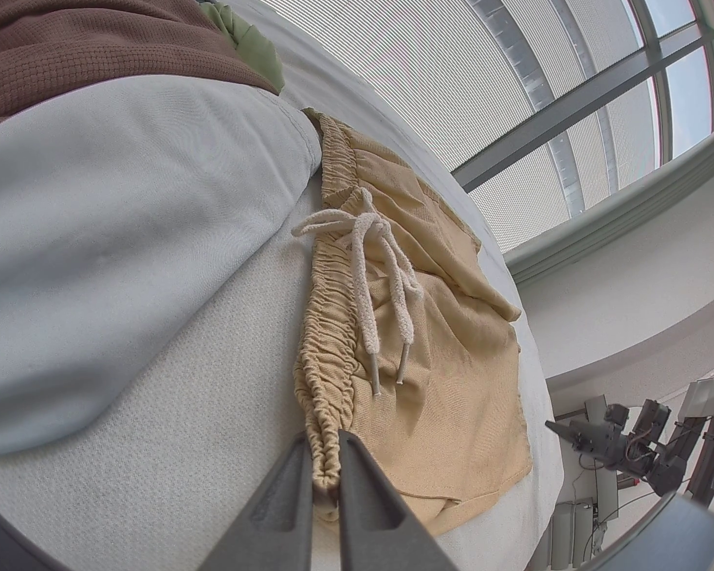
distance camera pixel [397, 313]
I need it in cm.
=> Looking through the camera, pixel [397, 313] is about 13.1 cm away.
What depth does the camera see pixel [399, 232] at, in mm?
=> From the viewpoint of this photo, pixel [399, 232] is 180 mm away.
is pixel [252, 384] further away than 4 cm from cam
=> yep
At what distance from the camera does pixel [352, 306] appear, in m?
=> The range from the camera to pixel [352, 306] is 0.124 m.
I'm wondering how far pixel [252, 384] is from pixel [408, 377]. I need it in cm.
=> In the real scene, pixel [408, 377] and pixel [252, 384] are separated by 8.0 cm, point to point.
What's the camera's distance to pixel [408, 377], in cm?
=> The distance from the camera to pixel [408, 377] is 13.0 cm.
